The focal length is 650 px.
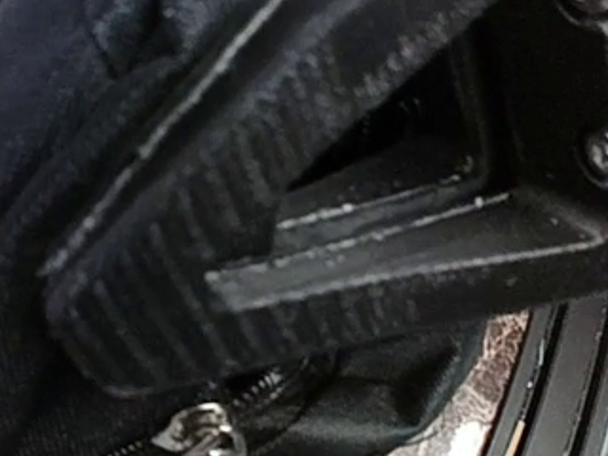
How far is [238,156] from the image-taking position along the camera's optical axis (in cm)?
5.7

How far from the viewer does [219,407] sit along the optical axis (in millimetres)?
81

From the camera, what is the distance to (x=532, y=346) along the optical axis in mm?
314

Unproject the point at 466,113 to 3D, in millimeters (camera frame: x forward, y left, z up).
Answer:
(78, -20, 14)

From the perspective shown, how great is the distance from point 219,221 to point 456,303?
0.098ft

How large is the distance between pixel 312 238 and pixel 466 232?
18mm

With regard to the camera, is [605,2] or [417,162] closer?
[605,2]

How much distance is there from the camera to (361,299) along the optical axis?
69 mm

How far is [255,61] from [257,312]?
0.081 ft

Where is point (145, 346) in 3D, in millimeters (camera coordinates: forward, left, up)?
(63, 16, -12)

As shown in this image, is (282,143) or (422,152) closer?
(282,143)

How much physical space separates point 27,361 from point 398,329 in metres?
0.041

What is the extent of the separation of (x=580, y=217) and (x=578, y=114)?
0.045 ft

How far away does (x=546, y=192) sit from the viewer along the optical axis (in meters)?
0.078

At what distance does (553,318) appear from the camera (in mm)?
323

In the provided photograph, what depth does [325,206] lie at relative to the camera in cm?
7.5

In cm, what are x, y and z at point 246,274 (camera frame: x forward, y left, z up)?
(6.6, 0.6, -0.5)

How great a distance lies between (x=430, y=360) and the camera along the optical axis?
0.304 ft

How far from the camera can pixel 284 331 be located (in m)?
0.067

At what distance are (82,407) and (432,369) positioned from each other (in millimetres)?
49

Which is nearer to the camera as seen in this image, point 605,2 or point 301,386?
point 605,2
